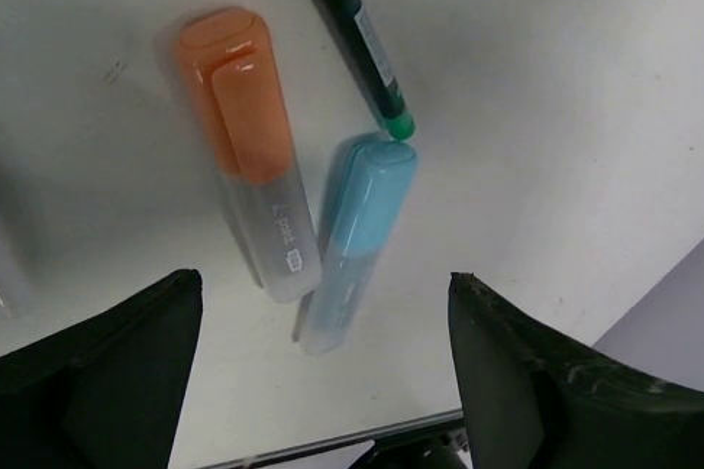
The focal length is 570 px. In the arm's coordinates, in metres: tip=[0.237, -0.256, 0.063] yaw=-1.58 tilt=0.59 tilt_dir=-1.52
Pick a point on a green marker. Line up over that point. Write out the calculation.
Green marker: at (390, 109)
Where the gripper would land: (259, 202)
Error right in the image ≈ 0.051 m
Error up in the image ≈ 0.009 m
Image right, in the arm's axes = (cos(yaw), sin(yaw)) = (cos(-1.58), sin(-1.58)) = (-0.009, -1.000)
Image up, in the arm's axes = (-sin(yaw), cos(yaw)) = (1.000, -0.009)
Move = error right · image right + error up · image up = 0.051 · (-0.009, -1.000) + 0.009 · (1.000, -0.009) = (0.009, -0.051) m
New position = tip + move = (0.237, -0.256) + (0.009, -0.051) = (0.246, -0.307) m
Length of the move = √(0.009² + (-0.051)²) = 0.052 m
Already lined up (within 0.02 m)? 0.052 ≥ 0.02, so no
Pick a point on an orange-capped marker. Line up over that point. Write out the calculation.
Orange-capped marker: at (226, 61)
Where the gripper would land: (259, 202)
Error right in the image ≈ -0.002 m
Error up in the image ≈ 0.049 m
Image right, in the arm's axes = (cos(yaw), sin(yaw)) = (cos(-1.58), sin(-1.58)) = (-0.009, -1.000)
Image up, in the arm's axes = (-sin(yaw), cos(yaw)) = (1.000, -0.009)
Move = error right · image right + error up · image up = -0.002 · (-0.009, -1.000) + 0.049 · (1.000, -0.009) = (0.049, 0.002) m
New position = tip + move = (0.237, -0.256) + (0.049, 0.002) = (0.286, -0.254) m
Length of the move = √(0.049² + 0.002²) = 0.049 m
Already lined up (within 0.02 m)? 0.049 ≥ 0.02, so no
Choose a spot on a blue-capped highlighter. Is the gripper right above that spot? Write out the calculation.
Blue-capped highlighter: at (380, 167)
Where the gripper would land: (259, 202)
Error right in the image ≈ 0.043 m
Error up in the image ≈ -0.007 m, after correcting for the viewing angle (in raw pixels, the point is above the landing spot)
Image right, in the arm's axes = (cos(yaw), sin(yaw)) = (cos(-1.58), sin(-1.58)) = (-0.009, -1.000)
Image up, in the arm's axes = (-sin(yaw), cos(yaw)) = (1.000, -0.009)
Move = error right · image right + error up · image up = 0.043 · (-0.009, -1.000) + (-0.007) · (1.000, -0.009) = (-0.007, -0.043) m
New position = tip + move = (0.237, -0.256) + (-0.007, -0.043) = (0.230, -0.299) m
Length of the move = √((-0.007)² + (-0.043)²) = 0.044 m
Lined up (within 0.02 m)? 0.044 ≥ 0.02, so no
